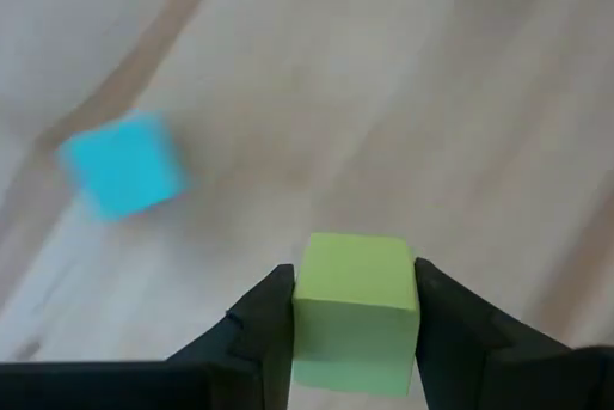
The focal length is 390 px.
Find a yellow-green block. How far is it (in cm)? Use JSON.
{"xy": [354, 311], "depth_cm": 8.7}
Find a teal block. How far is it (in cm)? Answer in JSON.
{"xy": [123, 165], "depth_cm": 13.1}
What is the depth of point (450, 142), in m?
0.189
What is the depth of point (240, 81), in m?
0.161
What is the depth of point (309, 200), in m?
0.178
